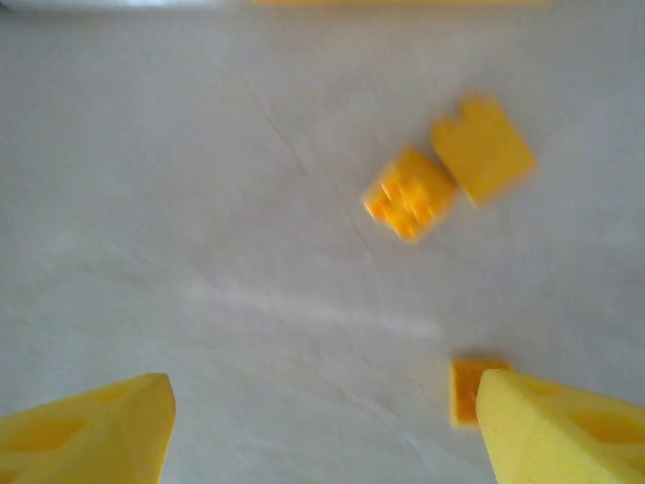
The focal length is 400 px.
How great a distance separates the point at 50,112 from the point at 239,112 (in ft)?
0.39

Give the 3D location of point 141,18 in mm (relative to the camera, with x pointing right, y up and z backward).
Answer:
(-91, 116, -203)

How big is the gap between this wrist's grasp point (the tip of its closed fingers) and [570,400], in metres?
0.05

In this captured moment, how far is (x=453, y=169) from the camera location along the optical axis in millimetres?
180

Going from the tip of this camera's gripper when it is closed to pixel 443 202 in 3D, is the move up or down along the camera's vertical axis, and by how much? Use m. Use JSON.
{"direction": "up", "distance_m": 0.054}

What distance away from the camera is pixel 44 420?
7.0cm

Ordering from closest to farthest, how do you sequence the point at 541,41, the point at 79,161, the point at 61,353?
the point at 541,41 < the point at 79,161 < the point at 61,353

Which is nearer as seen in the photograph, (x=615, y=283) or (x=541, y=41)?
(x=541, y=41)

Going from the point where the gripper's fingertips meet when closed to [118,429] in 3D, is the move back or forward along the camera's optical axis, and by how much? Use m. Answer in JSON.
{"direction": "back", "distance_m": 0.023}

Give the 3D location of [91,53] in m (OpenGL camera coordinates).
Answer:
(-0.124, 0.103, -0.214)

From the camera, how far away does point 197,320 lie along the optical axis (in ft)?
0.83

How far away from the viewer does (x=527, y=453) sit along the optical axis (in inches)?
2.85

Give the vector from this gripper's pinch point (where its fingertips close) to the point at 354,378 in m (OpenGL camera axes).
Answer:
(0.021, -0.048, -0.150)

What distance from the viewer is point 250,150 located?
21.3 cm

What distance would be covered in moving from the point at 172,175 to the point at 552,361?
236 millimetres

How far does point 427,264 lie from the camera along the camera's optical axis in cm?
21.2

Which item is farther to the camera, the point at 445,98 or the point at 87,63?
the point at 87,63

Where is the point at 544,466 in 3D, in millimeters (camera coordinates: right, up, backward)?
(39, -38, -67)

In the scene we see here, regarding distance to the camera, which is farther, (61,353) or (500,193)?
(61,353)

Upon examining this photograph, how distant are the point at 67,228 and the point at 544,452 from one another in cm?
27.6

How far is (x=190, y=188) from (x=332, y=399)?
156 millimetres

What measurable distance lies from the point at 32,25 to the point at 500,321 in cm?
30.2

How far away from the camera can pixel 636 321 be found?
7.86 inches

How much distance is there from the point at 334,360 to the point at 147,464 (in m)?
0.17

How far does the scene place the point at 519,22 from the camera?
0.17 m

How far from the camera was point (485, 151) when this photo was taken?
0.18 meters

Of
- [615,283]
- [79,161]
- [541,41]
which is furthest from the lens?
[79,161]
